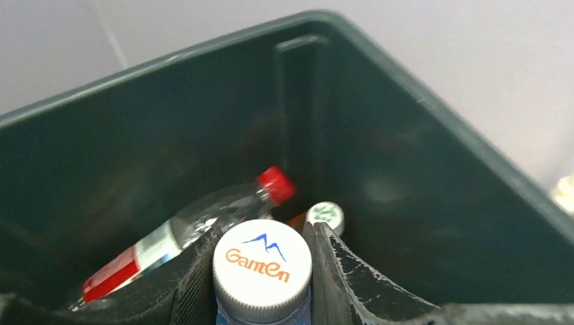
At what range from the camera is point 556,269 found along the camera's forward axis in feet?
0.521

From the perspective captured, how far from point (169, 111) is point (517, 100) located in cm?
41.9

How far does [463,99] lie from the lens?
18.69 inches

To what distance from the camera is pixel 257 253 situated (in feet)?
0.362

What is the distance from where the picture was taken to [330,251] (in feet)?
0.349

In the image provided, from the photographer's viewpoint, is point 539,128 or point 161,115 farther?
point 539,128

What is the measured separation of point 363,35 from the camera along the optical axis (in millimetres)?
237

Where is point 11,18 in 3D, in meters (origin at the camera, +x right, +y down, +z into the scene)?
(-0.288, -0.151, 0.390)

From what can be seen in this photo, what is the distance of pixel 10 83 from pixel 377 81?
1.293 ft

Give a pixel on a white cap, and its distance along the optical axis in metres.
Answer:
[263, 270], 0.107 metres

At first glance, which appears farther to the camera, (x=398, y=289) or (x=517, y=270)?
(x=517, y=270)

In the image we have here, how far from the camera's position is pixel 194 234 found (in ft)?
1.018

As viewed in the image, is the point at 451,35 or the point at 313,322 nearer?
the point at 313,322

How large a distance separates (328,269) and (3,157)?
223 millimetres

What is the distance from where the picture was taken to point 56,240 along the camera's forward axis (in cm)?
28.5

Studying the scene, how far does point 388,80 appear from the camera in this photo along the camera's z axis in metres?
0.217

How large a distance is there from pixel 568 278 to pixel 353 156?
0.162 metres

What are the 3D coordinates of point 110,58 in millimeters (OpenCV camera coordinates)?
(-257, -151, 542)
